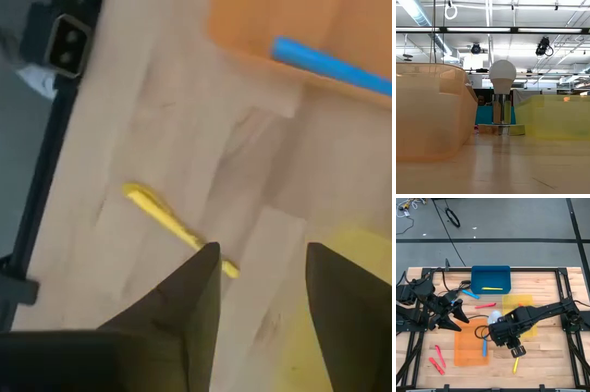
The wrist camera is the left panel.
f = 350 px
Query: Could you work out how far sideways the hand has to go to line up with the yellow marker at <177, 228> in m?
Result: left: 0.061 metres
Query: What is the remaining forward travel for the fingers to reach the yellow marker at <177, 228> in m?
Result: 0.205 metres
